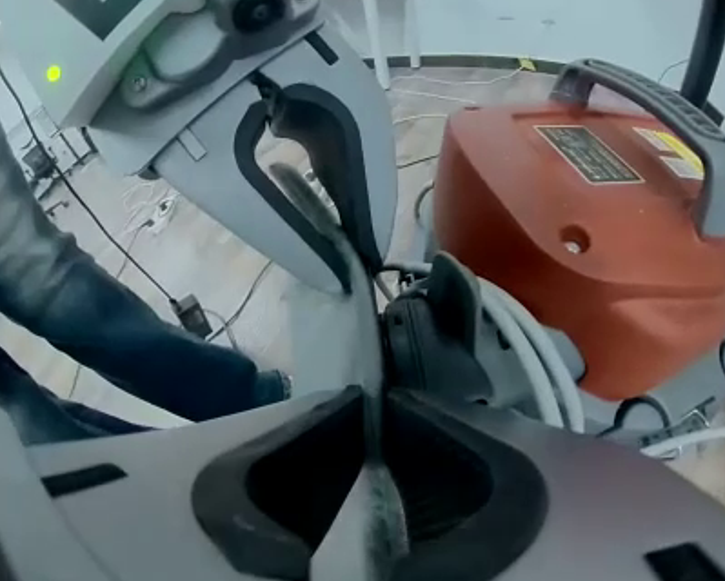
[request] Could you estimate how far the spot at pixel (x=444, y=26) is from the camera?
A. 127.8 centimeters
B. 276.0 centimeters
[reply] A.
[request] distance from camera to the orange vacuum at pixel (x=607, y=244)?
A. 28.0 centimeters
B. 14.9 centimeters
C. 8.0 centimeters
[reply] C.
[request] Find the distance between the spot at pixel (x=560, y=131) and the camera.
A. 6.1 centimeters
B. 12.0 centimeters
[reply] B.
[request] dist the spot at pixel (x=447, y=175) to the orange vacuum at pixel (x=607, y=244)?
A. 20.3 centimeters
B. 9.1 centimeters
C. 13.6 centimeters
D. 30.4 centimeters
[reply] B.
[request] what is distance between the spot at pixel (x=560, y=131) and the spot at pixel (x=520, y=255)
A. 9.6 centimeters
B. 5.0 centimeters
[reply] A.
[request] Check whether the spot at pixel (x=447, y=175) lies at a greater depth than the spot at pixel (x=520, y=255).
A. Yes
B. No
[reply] A.
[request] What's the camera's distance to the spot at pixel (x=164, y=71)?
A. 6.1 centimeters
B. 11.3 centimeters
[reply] A.
